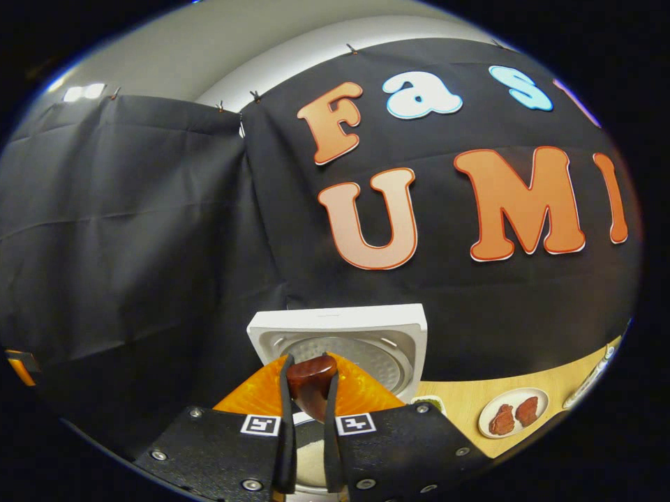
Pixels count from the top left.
[request] How far into the scene is the spoon at (x=310, y=387), counting from the camera? Measure in millimetres. No need to be exact.
[reply] 98 millimetres
[request] Is pixel (x=399, y=131) less than 260 millimetres from the camera? Write 1 for yes and 0 for no.
[reply] 0
[request] Find the distance between pixel (x=203, y=335) and the camera. Measure in millimetres. No need to be exact.
[reply] 581 millimetres
[request] Is it pixel (x=213, y=234) or pixel (x=183, y=261) that's closer to the camera?
[reply] pixel (x=183, y=261)
